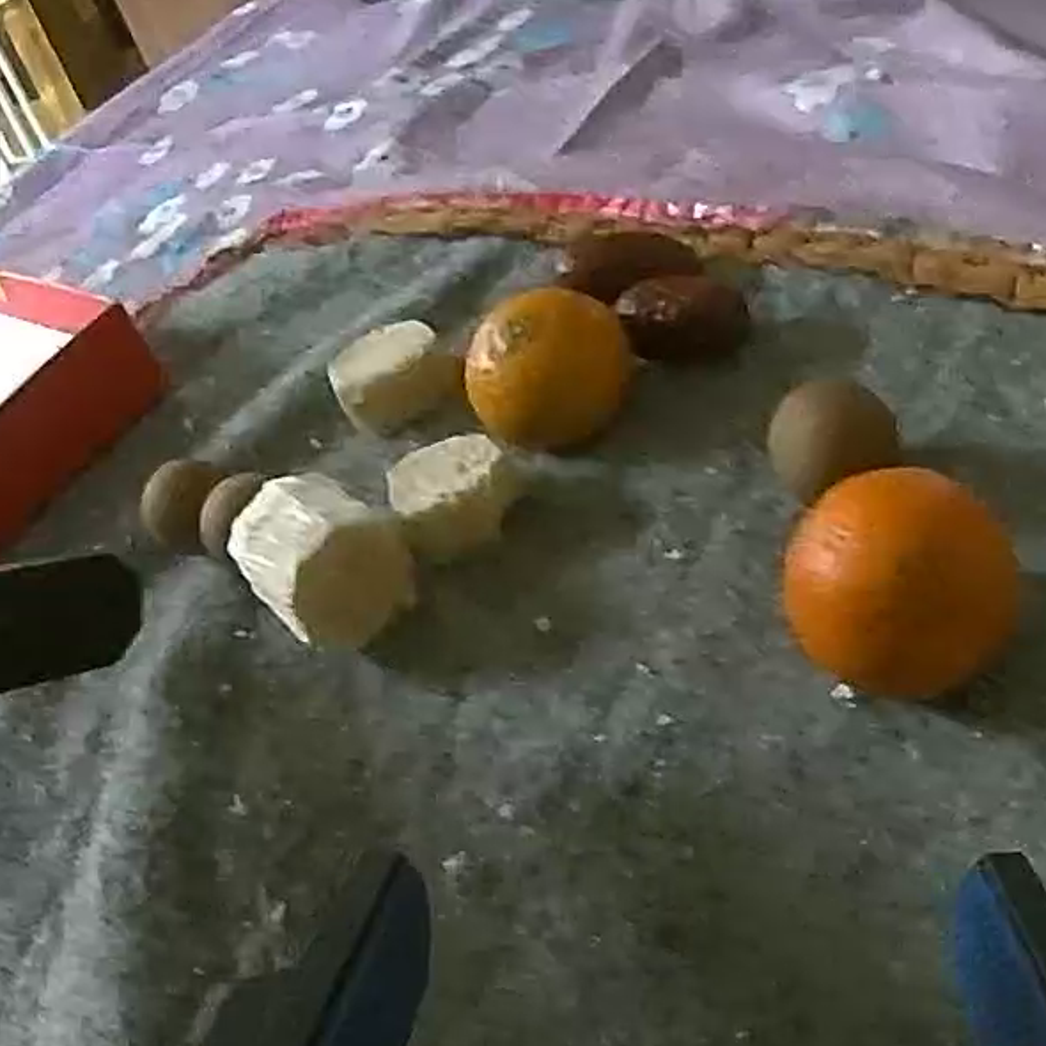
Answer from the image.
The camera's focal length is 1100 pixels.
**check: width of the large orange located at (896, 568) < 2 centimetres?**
no

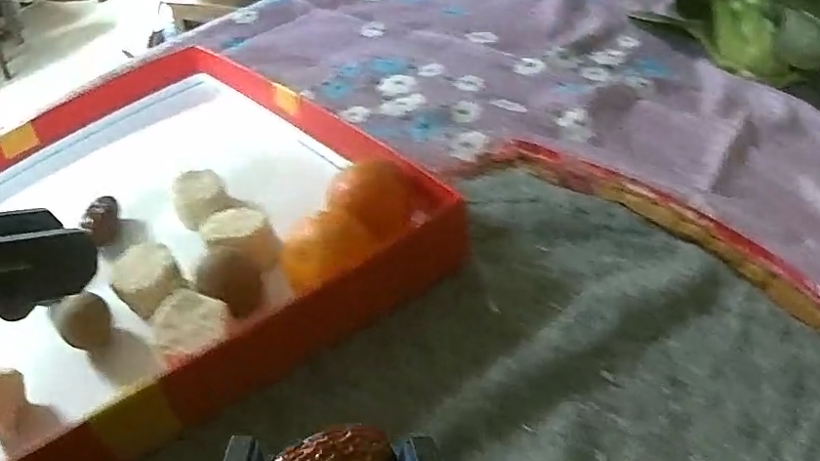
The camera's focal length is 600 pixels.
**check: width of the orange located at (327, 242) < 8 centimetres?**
yes

